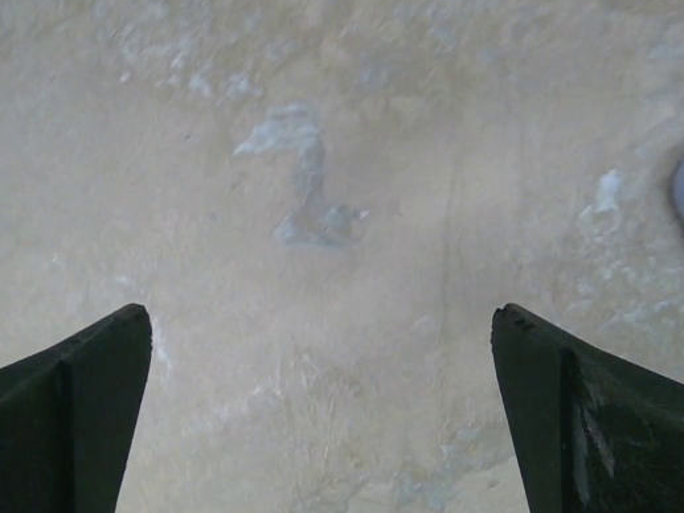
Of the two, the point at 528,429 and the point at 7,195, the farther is the point at 7,195.
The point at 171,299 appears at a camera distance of 23.1 centimeters.
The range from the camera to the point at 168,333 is 23.4 centimeters.
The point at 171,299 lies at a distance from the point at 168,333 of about 1.5 centimeters.
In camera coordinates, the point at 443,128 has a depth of 21.5 centimeters.
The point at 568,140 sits 21.6 centimeters from the camera.
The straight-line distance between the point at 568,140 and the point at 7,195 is 21.6 centimeters.
